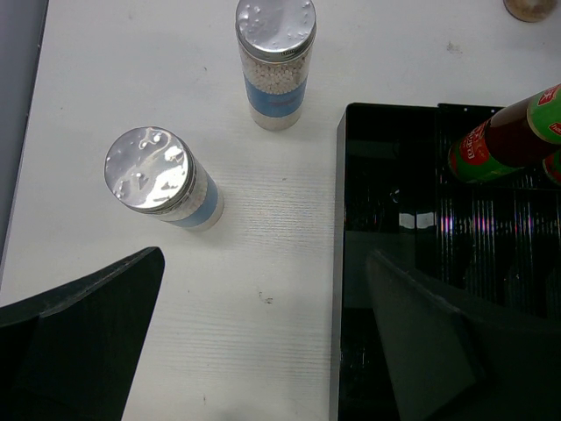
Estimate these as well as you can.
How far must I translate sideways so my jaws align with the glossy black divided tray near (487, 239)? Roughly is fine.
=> 23 cm right, approximately.
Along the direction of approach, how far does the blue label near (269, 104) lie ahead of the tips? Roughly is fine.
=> 20 cm in the pointing direction.
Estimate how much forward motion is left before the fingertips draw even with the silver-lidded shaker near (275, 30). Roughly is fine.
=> The silver-lidded shaker near (275, 30) is 17 cm ahead.
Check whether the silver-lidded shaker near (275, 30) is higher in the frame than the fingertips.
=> Yes.
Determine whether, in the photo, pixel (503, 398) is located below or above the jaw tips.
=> In the photo, pixel (503, 398) is below the jaw tips.
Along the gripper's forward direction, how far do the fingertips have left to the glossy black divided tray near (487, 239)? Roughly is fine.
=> 13 cm or so.
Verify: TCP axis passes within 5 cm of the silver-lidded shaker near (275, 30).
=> Yes
